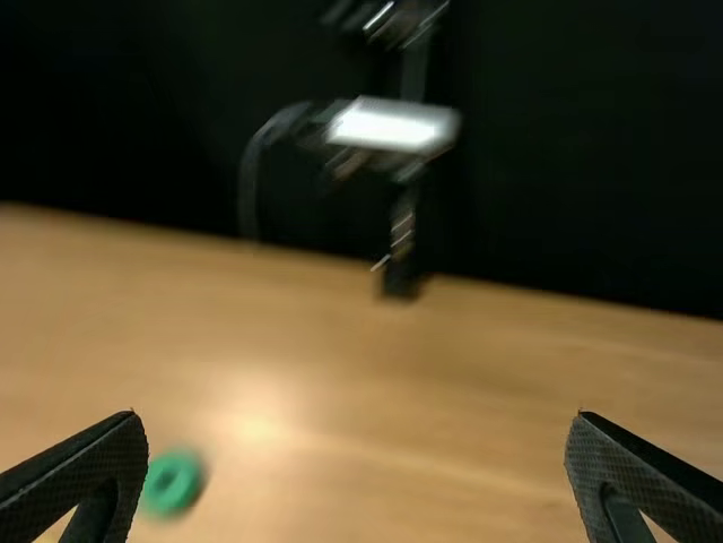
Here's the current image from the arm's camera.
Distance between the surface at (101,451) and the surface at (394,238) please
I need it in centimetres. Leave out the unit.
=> 47.7
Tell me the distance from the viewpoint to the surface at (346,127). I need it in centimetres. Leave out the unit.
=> 33.3
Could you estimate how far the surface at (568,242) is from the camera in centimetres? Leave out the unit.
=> 62.9
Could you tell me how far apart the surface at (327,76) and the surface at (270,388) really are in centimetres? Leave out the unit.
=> 39.3
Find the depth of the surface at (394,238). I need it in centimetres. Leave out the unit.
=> 54.0
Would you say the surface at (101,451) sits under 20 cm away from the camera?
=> yes
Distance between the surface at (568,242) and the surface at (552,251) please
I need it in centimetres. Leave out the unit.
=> 2.8
